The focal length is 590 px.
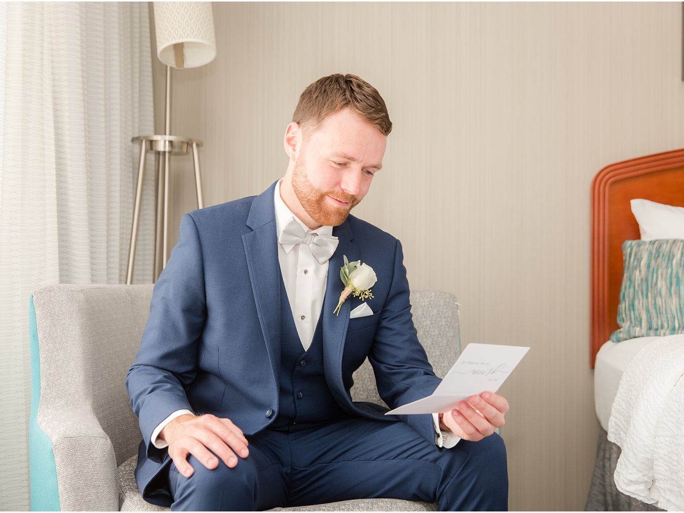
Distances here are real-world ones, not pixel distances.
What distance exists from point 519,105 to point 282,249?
172 cm

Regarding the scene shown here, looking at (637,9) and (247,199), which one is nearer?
(247,199)

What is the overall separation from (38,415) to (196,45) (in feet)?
5.58

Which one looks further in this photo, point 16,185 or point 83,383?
point 16,185

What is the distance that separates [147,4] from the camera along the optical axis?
2.72 m

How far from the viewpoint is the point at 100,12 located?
2351mm

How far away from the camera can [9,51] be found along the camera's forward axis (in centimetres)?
192

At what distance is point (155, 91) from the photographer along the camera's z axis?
113 inches

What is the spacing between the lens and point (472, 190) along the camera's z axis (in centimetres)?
281

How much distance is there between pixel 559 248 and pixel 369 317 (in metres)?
1.55

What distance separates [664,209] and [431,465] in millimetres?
1911

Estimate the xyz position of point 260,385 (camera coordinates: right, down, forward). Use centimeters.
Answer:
(-19, 30, 141)

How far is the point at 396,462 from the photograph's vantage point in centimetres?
137

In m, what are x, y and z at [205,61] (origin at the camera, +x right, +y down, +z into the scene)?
(-0.57, -0.81, 2.49)

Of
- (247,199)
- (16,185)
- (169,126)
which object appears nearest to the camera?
(247,199)

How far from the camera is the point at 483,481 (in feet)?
4.36

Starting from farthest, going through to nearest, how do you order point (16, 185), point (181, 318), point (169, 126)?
point (169, 126), point (16, 185), point (181, 318)

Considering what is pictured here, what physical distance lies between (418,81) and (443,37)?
240 mm

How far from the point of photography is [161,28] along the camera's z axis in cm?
233

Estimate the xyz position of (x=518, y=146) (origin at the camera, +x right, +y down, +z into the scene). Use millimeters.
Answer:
(831, -518, 2799)

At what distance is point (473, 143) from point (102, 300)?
1.86m

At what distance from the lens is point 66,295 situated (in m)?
1.50

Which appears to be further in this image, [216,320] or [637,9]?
[637,9]
